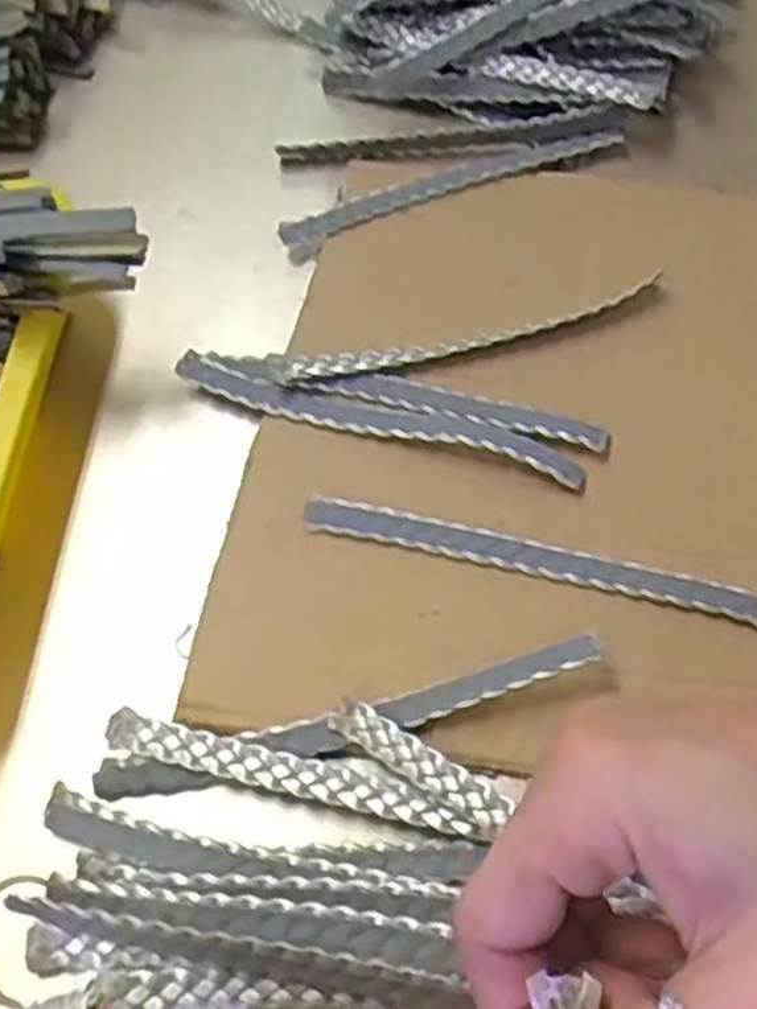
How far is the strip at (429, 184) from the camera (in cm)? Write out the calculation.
Endpoints: (281, 241), (617, 133)
True span ≈ 17.0 cm
Span in the image = sqrt((617 - 281)^2 + (241 - 133)^2) = 353 px
Focal length ≈ 990 px
Distance = focal length * true span / span in the image = 990 * 17.0 / 353 = 47.7 cm
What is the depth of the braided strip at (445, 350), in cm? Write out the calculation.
Endpoints: (271, 373), (656, 285)
True span ≈ 16.5 cm
Span in the image = sqrt((656 - 271)^2 + (373 - 285)^2) = 395 px
Distance = focal length * true span / span in the image = 990 * 16.5 / 395 = 41.4 cm
